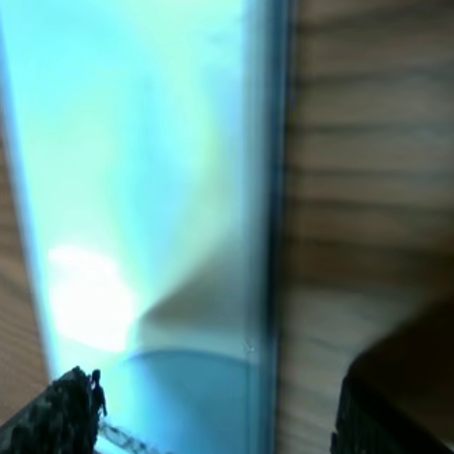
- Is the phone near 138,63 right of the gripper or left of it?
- left
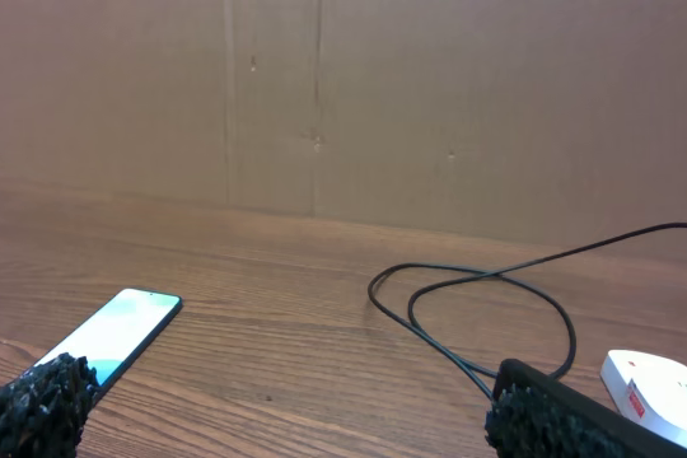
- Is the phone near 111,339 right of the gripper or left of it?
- left
